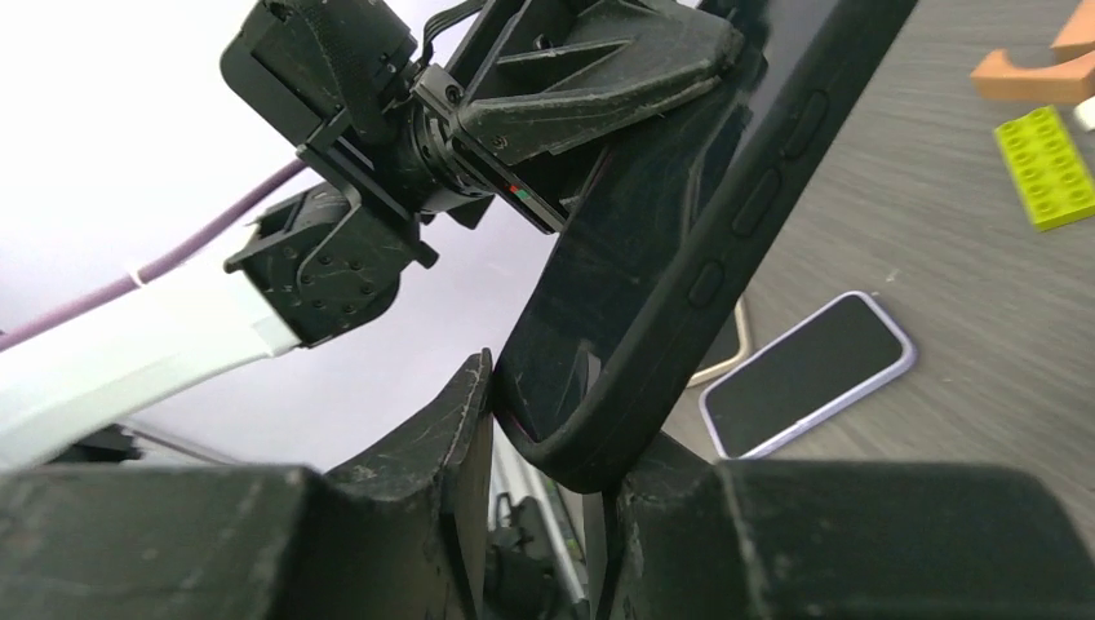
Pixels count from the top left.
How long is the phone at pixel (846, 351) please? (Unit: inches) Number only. 6.0
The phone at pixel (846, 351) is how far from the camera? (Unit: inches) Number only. 15.4
